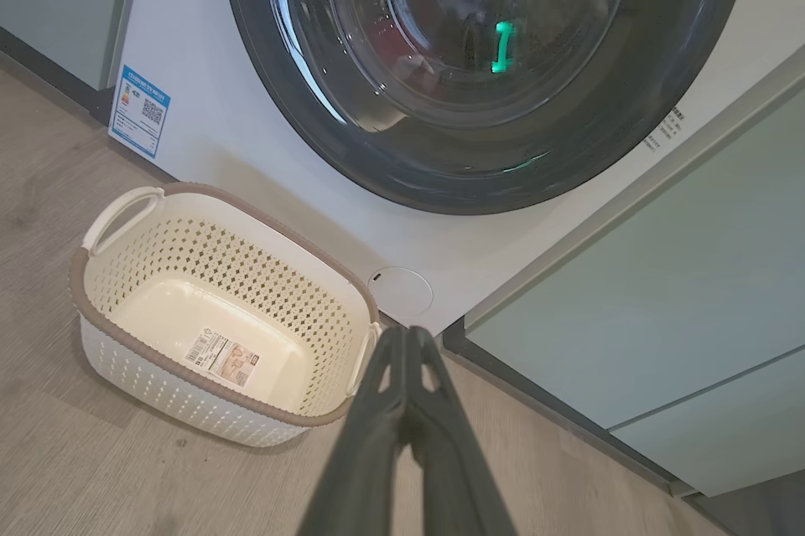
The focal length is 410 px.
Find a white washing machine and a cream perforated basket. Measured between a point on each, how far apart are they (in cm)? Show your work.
White washing machine: pixel (429, 126), depth ~ 49.0 cm
Cream perforated basket: pixel (231, 332), depth ~ 56.0 cm
Offset across the image ~ 36.6 cm
Depth offset = 56.0 - 49.0 = 7.0 cm
Total distance = sqrt(offset across the image**2 + depth offset**2) = sqrt(36.6**2 + 7.0**2) = 37.3 cm
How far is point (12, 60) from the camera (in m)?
0.580
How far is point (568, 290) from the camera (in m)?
0.639
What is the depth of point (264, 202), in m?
0.625
